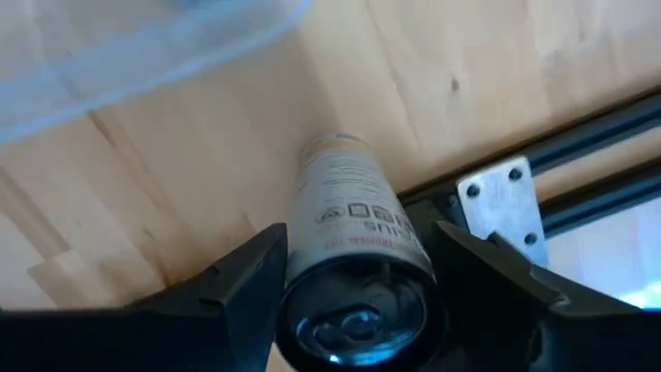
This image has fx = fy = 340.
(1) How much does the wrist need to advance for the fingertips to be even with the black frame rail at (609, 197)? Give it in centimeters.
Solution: 13.6 centimeters
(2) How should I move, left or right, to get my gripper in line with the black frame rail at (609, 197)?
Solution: Right
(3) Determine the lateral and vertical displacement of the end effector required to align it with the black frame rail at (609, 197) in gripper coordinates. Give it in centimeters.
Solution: 20.0 centimeters right; 4.0 centimeters down
